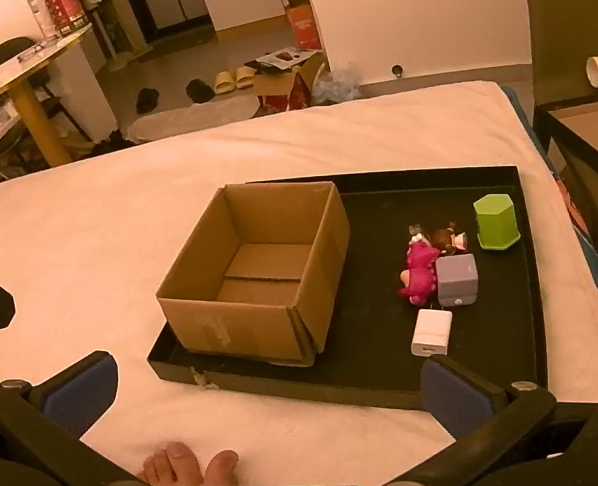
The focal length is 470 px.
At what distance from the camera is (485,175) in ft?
2.046

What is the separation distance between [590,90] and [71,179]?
1147 mm

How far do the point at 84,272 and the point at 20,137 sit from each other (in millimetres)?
1188

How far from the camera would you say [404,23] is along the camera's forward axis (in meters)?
1.637

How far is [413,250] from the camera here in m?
0.502

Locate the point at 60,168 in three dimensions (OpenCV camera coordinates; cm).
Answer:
(-58.7, -18.5, 104.9)

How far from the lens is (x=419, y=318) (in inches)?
18.04

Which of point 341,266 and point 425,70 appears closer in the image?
point 341,266

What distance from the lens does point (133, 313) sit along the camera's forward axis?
61.8 cm

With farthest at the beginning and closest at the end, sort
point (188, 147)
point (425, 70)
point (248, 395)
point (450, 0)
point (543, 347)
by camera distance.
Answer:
point (425, 70) → point (450, 0) → point (188, 147) → point (248, 395) → point (543, 347)

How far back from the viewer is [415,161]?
0.710 meters

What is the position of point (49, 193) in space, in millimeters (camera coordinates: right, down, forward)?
(-569, -115, 967)

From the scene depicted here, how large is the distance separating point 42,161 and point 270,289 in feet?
4.782

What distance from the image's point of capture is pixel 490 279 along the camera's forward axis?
0.494 m

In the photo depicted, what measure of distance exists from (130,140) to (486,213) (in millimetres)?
1909

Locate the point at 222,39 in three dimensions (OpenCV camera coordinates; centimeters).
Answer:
(-48.0, -132.3, 284.2)

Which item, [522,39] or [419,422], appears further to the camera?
[522,39]

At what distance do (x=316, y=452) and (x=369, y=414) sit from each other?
6.5 cm

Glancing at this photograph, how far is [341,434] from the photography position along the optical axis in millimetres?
434

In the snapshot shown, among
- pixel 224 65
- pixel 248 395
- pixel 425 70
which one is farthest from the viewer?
pixel 224 65

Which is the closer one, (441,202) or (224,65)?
(441,202)

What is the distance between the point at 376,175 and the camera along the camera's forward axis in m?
0.678

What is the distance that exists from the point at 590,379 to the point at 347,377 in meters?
0.239
